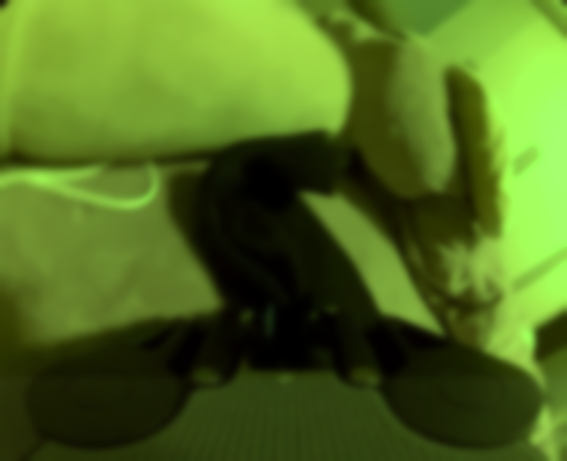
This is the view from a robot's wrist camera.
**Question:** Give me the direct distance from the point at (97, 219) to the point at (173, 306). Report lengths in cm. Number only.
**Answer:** 5.6

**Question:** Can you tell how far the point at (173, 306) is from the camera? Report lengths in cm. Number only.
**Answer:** 11.2

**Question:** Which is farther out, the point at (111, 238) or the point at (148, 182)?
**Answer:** point at (148, 182)

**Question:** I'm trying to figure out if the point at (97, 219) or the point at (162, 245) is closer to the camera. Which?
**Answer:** point at (97, 219)

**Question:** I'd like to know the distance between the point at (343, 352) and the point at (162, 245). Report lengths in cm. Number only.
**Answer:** 9.9

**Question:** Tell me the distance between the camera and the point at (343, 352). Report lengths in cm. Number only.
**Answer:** 7.1

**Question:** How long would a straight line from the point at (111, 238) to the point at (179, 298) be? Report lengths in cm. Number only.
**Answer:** 4.4

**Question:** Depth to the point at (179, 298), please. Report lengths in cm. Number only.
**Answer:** 11.6

